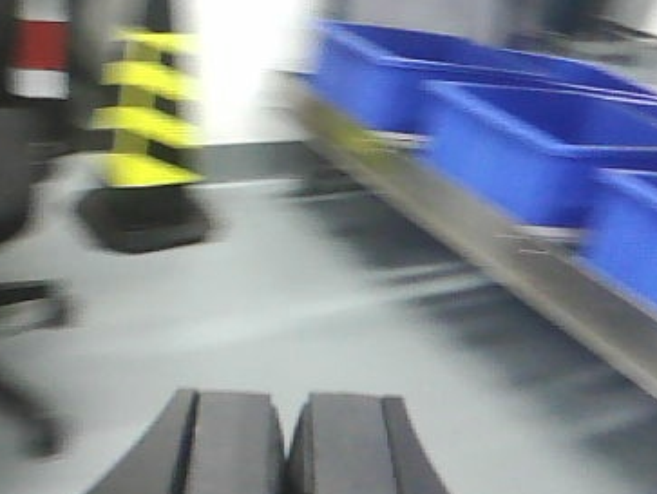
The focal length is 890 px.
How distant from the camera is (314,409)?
11.2 cm

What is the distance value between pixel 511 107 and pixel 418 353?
586mm

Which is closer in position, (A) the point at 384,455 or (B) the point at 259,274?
(A) the point at 384,455

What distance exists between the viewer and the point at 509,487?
1373 mm

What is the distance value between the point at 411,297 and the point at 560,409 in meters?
0.400

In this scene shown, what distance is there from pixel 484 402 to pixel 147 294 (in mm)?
660

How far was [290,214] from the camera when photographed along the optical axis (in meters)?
2.129

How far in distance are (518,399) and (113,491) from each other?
1556 mm

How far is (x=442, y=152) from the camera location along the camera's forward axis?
1839mm

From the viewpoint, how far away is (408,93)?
1.969m

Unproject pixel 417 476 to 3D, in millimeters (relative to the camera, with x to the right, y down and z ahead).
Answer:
(10, 26, 103)

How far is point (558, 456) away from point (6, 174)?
0.952 meters

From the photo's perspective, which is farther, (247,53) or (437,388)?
(247,53)

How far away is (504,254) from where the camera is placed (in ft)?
5.282

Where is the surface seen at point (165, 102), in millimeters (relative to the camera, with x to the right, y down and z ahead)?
(-337, -300, 1835)

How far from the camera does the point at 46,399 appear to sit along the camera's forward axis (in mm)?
1382

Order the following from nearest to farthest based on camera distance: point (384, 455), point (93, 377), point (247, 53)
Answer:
1. point (384, 455)
2. point (93, 377)
3. point (247, 53)

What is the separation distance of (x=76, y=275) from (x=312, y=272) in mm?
485

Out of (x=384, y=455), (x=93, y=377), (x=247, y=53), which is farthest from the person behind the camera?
(x=247, y=53)

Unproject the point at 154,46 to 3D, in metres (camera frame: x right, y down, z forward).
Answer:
(-0.351, -0.406, 1.795)

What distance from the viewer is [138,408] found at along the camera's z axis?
1402 mm

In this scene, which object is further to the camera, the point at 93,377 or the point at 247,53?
the point at 247,53

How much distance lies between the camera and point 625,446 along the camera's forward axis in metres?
1.517
